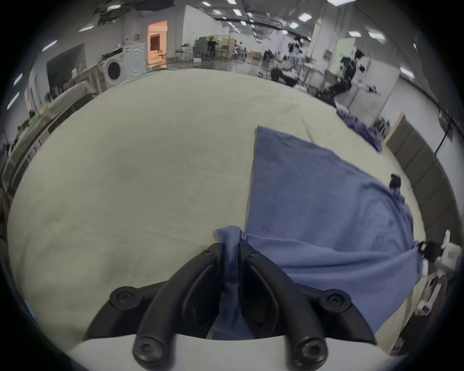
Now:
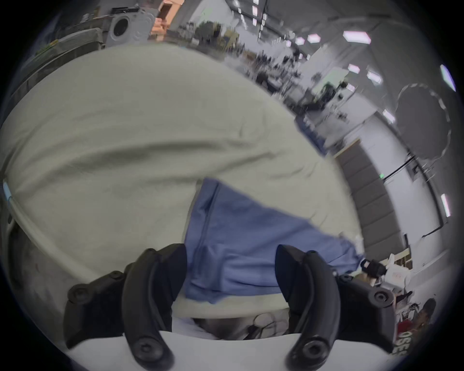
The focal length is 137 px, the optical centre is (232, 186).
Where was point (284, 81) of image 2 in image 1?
[298, 70]
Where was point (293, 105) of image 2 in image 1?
[318, 93]
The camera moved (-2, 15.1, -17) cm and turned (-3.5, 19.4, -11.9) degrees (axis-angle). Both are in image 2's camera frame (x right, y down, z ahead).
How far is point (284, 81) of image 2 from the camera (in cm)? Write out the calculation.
Match in image 1: (298, 70)
Lens distortion: too large to triangulate
Depth ≈ 314.7 cm
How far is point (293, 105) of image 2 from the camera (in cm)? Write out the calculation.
Match in image 1: (318, 93)
Lens distortion: too large to triangulate
Depth ≈ 238.0 cm
